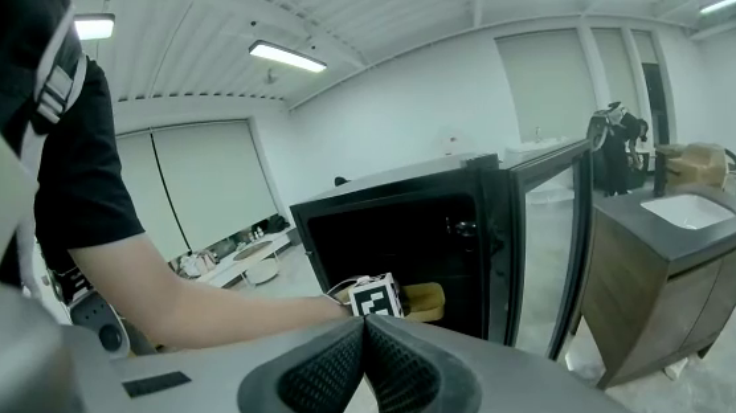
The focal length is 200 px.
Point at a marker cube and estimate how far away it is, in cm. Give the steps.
Position in the image: (373, 298)
Edge pixels: (349, 303), (398, 294)
Span in the image = sqrt((398 - 349)^2 + (303 - 294)^2) = 50 px
Actual span ≈ 7.2 cm
Depth = focal length * actual span / span in the image = 200 * 7.2 / 50 = 28.8 cm
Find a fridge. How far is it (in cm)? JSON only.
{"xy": [397, 245], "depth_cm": 43.4}
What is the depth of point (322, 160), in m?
4.272
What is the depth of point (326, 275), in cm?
44.5
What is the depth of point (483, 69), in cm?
257.3
